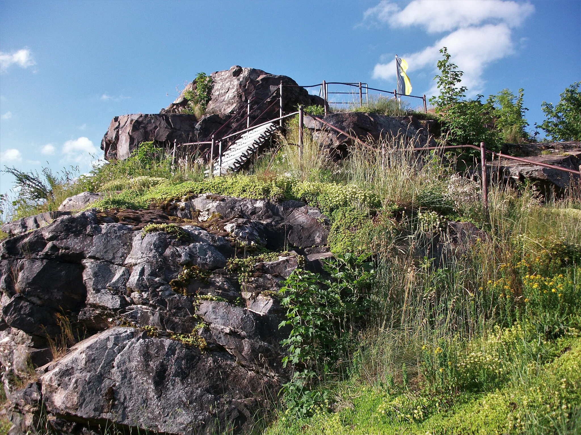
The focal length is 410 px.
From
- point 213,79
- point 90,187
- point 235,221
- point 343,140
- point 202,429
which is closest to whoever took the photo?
point 202,429

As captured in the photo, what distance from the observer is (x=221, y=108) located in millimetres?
17234

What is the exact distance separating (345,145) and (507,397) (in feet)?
29.2

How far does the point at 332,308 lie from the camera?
466 cm

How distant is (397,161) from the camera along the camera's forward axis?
23.6 ft

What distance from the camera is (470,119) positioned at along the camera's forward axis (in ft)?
47.1

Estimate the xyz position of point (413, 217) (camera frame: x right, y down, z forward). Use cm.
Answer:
(191, 0, 640)

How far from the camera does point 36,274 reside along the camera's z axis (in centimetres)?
479

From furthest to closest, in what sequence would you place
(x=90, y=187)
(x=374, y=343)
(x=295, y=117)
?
(x=295, y=117)
(x=90, y=187)
(x=374, y=343)

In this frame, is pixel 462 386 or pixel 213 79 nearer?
pixel 462 386

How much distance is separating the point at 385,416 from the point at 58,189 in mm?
8721

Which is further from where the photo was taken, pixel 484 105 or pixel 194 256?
pixel 484 105

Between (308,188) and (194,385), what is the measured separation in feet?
12.6

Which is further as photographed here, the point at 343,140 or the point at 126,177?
the point at 343,140

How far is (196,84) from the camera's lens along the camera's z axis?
60.5 ft

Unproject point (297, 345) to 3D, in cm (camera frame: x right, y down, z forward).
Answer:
(7, 137, 440)

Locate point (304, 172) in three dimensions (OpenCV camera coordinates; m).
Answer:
(0.27, -0.88, 7.99)

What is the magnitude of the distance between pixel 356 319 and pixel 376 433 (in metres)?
1.60

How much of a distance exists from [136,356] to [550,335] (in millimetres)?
4243

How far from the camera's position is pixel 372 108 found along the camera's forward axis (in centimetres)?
1697

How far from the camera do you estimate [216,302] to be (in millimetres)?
4680

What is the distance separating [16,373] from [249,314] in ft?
8.64

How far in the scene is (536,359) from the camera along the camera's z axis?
3918 millimetres
